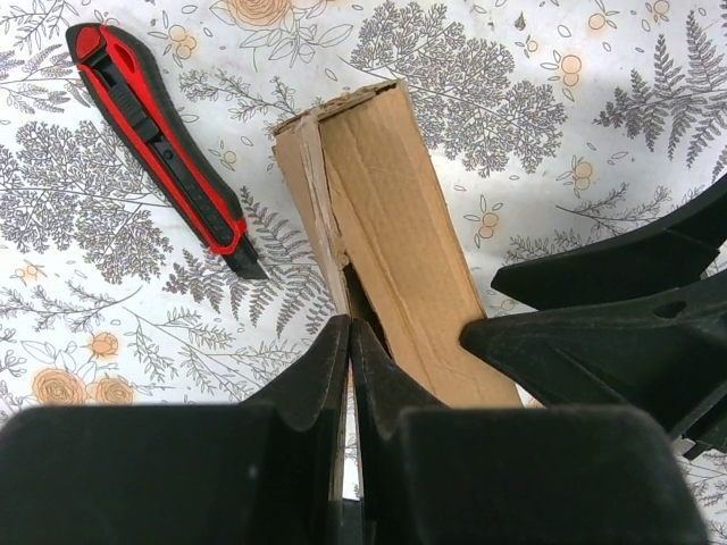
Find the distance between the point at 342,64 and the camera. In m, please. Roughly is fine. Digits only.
0.25

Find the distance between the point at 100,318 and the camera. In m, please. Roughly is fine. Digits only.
0.30

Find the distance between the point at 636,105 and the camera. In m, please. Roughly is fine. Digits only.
0.25

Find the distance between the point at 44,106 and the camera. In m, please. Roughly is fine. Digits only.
0.26

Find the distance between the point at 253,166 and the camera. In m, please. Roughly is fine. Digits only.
0.27

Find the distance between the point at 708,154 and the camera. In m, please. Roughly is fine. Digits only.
0.26

